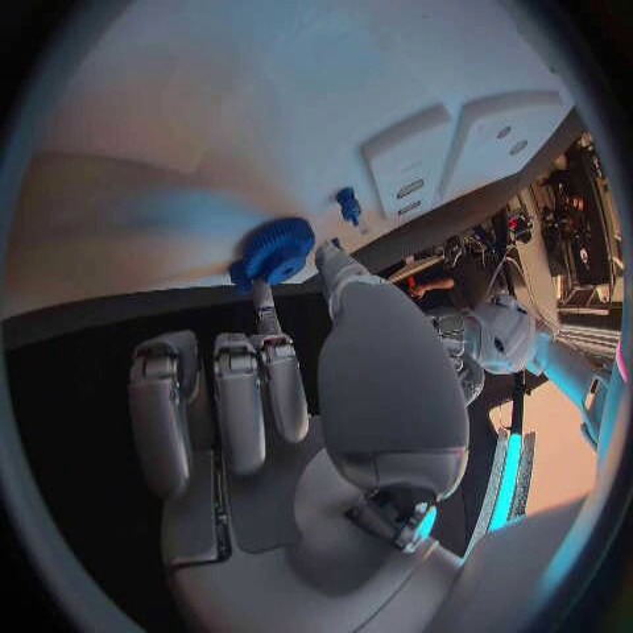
### For my depth test, please say which of the spot at pixel 358,157 and the gear at 273,252 is the farther object.
The gear at 273,252

### Based on this photo, what's the distance between the gear at 273,252 and the spot at pixel 186,177 in m?
0.077 m

### Find out if the spot at pixel 236,215 is farther than 0.046 m from the camera
Yes

### How far is it from the spot at pixel 187,238 over to the spot at pixel 358,157 in m?
0.107 m

### Which lies at a shorter distance from the camera: the spot at pixel 189,201 or the spot at pixel 187,238?
The spot at pixel 189,201

